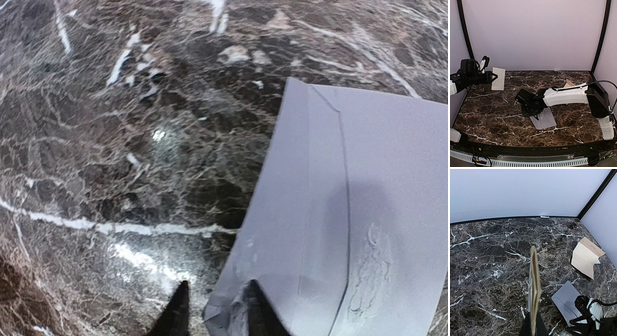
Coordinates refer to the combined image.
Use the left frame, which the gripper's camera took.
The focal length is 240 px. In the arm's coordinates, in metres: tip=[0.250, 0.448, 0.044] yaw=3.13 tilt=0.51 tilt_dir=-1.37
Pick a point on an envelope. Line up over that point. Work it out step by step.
Envelope: pixel (364, 210)
Where the gripper would land: (224, 268)
Offset right in the image ~ 0.076 m
Offset up in the image ~ 0.030 m
Image right, in the arm's axes = (cos(yaw), sin(yaw)) = (cos(3.13), sin(3.13)) = (-1.000, 0.012)
Image up, in the arm's axes = (-sin(yaw), cos(yaw)) = (-0.012, -1.000)
Move = offset right * image right + offset up * image up = 0.076 * (-1.000, 0.012) + 0.030 * (-0.012, -1.000) = (-0.076, -0.029) m
Target = tip + move = (0.250, 0.448) + (-0.076, -0.029) = (0.174, 0.419) m
Length of the move = sqrt((-0.076)**2 + (-0.029)**2) = 0.081 m
Lined up already (within 0.02 m)? 0.081 >= 0.02, so no
